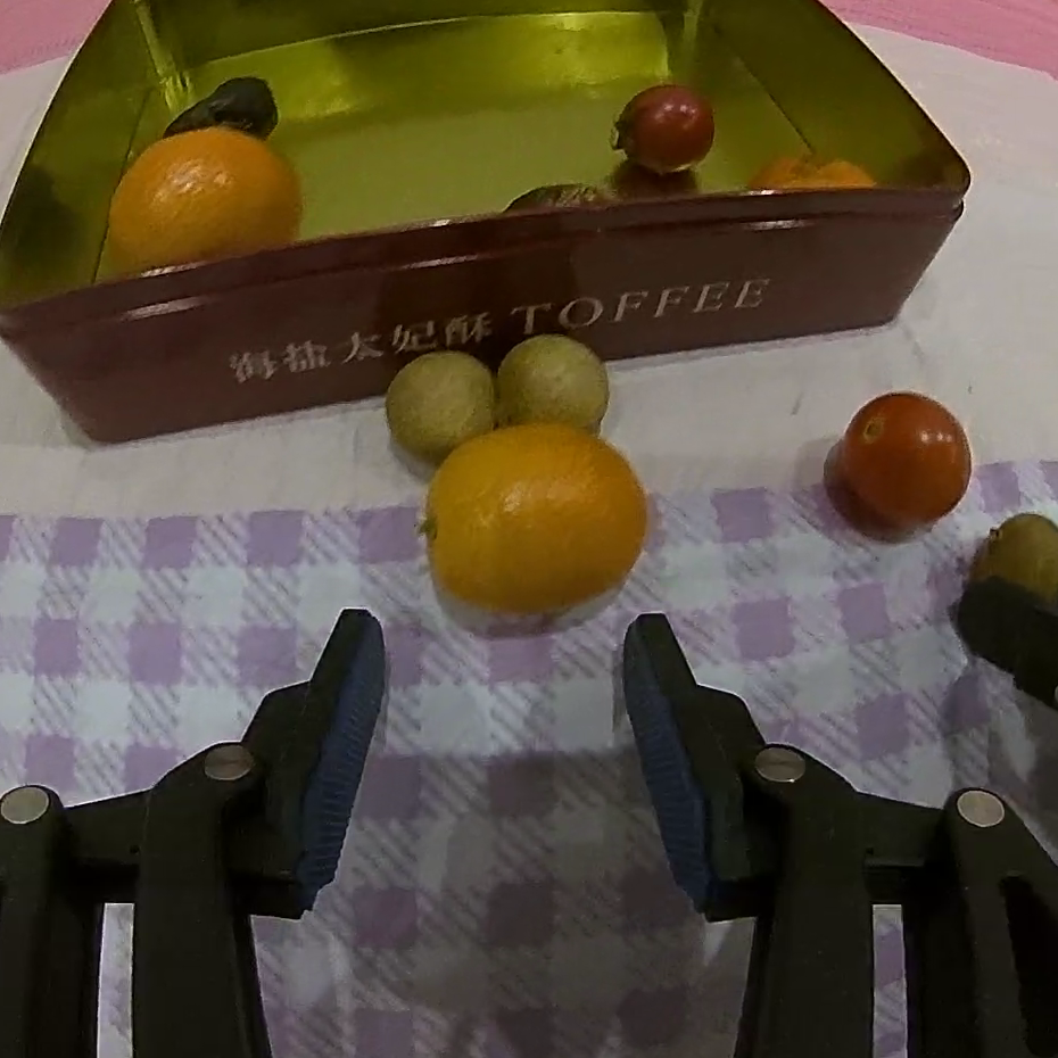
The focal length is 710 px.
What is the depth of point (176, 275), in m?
0.118
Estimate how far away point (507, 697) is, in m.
0.131
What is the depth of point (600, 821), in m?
0.120
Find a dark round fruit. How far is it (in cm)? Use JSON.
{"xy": [663, 131], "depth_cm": 18.2}
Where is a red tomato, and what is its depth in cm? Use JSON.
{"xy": [897, 470], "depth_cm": 13.3}
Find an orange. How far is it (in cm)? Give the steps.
Location: (537, 517)
Endpoints: (423, 529), (646, 507)
Apparent size = √((646 - 423)² + (529 - 507)²) = 224 px
Real size ≈ 4.1 cm
Distance from the camera = focal length × real size / apparent size = 710 × 4.1 / 224 = 13.0 cm
